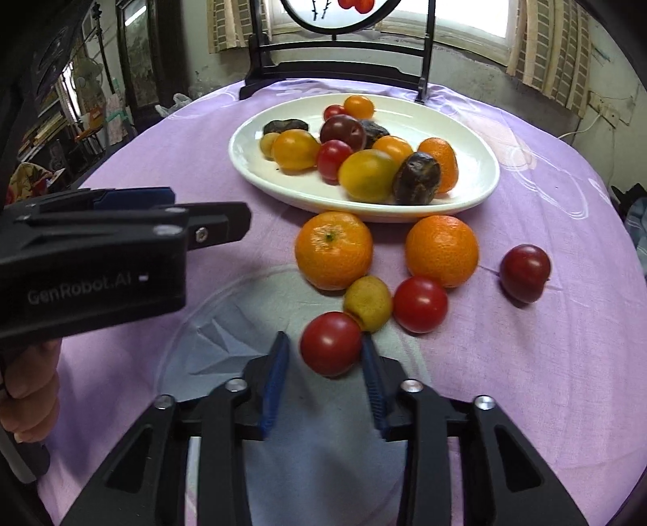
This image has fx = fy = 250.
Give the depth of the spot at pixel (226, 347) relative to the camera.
Approximately 5.0in

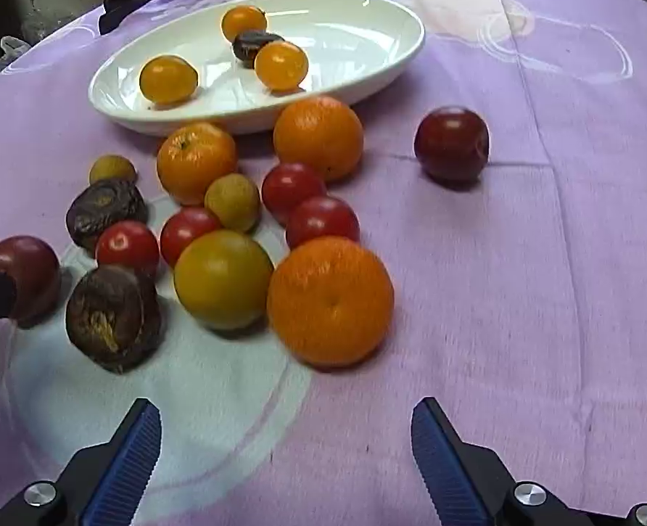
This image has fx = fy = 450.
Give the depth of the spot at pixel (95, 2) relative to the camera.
Approximately 45.8in

